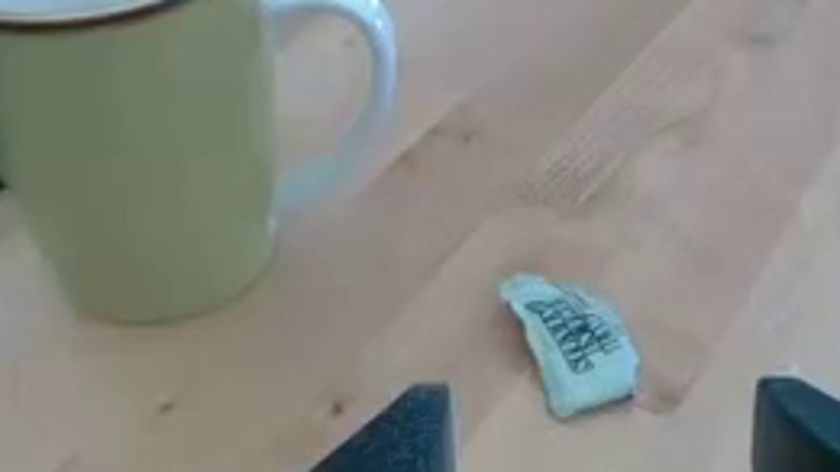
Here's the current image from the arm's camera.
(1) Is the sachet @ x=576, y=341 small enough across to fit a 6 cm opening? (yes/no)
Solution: yes
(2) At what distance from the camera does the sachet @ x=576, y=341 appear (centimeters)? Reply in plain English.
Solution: Maybe 32.3 cm.
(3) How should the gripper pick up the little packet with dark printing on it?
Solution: Gently pinch it by its sides
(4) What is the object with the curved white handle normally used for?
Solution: Holding drinks
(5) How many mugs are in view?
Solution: One
